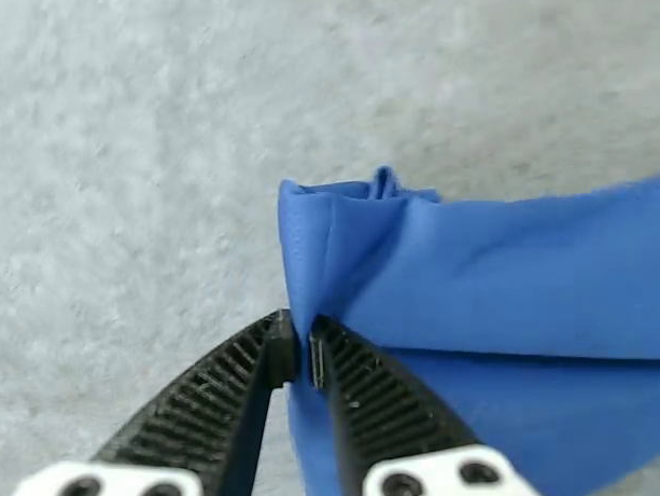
How far into the scene is the spot at (425, 3), counting from the camera? About 0.296 m.
distance camera the spot at (333, 1) About 0.297 m.
distance from camera to the spot at (327, 62)? About 0.293 m.
Next, the distance between the spot at (222, 11) and the spot at (93, 443). About 0.260 m.
Distance of the spot at (202, 57) from the lens? About 0.293 m.
Distance of the spot at (641, 112) from the lens? About 0.289 m.
At what distance from the camera does the spot at (93, 443) appear? About 0.269 m.
